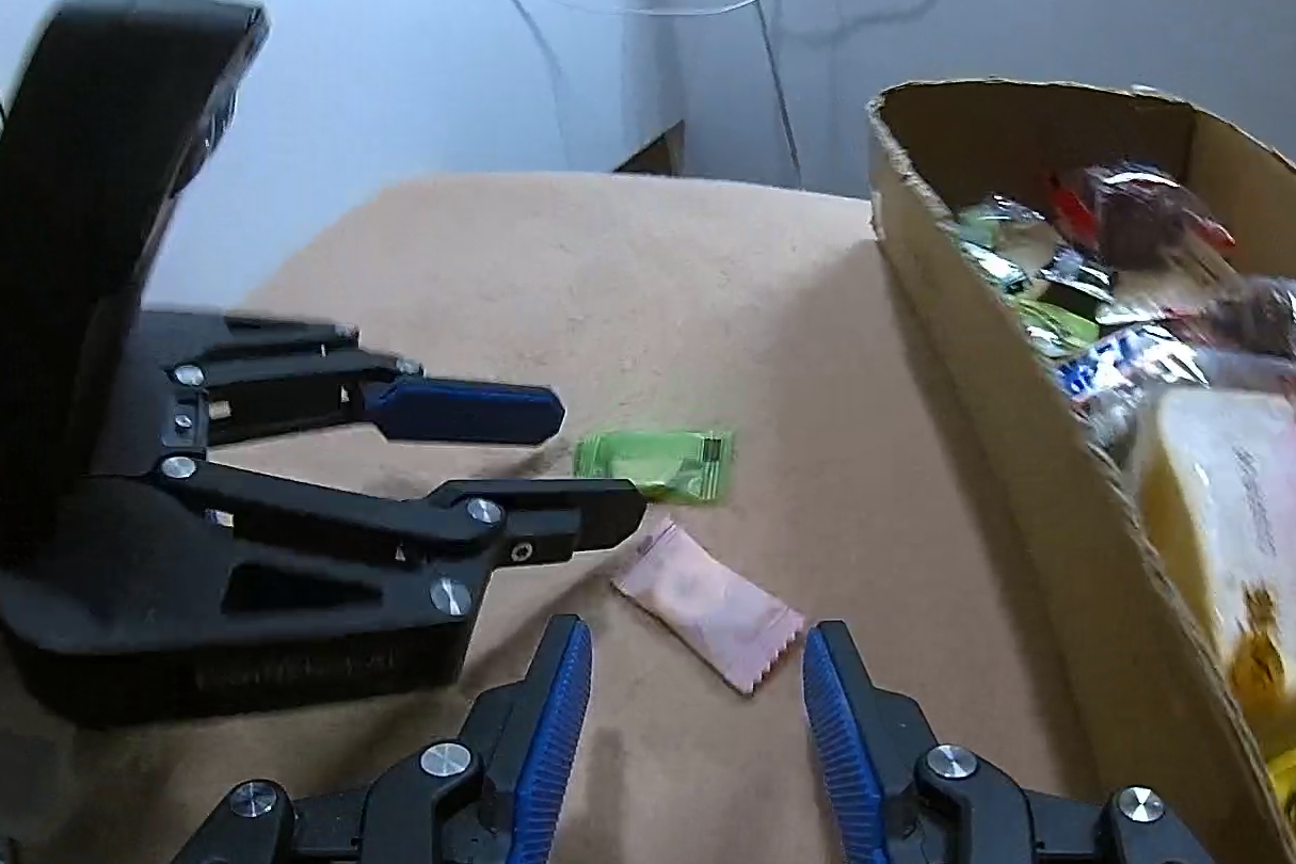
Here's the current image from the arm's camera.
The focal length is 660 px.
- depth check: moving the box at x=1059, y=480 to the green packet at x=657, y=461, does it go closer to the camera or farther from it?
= farther
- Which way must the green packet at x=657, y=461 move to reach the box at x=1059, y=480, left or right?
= right
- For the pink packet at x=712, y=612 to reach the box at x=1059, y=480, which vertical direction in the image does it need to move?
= up
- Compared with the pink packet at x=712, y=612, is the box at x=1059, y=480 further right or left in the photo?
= right
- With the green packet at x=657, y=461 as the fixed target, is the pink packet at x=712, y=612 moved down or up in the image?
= up
